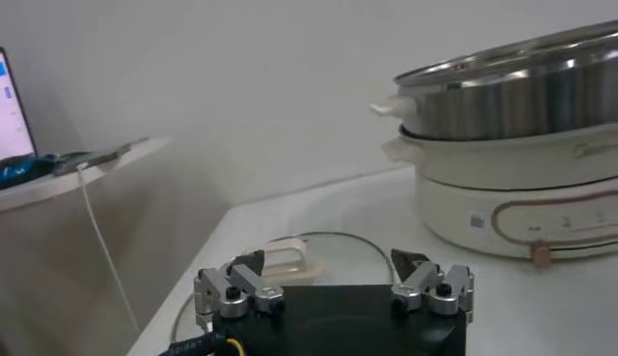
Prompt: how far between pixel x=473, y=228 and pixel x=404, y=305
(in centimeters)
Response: Looks like 26.1 cm.

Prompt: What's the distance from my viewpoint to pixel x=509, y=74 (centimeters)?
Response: I'd estimate 29.0 cm.

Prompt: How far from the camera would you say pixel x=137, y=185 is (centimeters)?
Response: Depth: 79.6 cm.

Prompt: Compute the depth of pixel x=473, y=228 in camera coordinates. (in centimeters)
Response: It's about 36.7 cm away.

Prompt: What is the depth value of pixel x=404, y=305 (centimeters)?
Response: About 14.9 cm.

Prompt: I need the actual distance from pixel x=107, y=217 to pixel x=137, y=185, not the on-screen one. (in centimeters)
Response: ~13.2 cm

